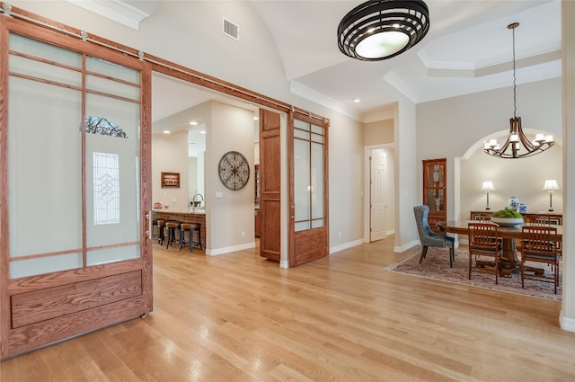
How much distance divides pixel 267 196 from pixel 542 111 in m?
5.82

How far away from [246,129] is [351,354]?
18.3 ft

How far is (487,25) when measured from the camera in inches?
173

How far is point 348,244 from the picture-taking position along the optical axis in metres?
6.61

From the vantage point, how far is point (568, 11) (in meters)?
2.58

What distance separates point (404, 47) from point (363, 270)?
3.41 meters

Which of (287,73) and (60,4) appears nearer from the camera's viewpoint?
(60,4)

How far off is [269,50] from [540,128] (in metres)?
5.60

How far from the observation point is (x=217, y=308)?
3.16 metres

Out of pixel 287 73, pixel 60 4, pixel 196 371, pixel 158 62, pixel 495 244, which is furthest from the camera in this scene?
pixel 287 73

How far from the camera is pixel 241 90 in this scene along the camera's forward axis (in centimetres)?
392

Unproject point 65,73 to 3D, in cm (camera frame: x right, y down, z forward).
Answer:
(-196, -104, 244)

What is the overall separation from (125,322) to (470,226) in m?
4.67

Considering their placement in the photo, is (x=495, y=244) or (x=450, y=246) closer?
(x=495, y=244)

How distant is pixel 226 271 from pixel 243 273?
320 millimetres

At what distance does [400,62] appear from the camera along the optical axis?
4906 millimetres

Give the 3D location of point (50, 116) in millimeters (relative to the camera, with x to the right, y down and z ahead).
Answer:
(-2016, -635, 2355)

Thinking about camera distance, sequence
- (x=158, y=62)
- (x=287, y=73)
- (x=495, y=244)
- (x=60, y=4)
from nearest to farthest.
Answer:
(x=60, y=4) → (x=158, y=62) → (x=495, y=244) → (x=287, y=73)

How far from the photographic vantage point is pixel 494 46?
5094 mm

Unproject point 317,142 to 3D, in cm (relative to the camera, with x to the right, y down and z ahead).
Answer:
(62, -99, 565)

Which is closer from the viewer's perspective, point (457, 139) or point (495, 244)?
point (495, 244)

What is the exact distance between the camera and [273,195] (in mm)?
5512

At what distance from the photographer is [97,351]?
227cm
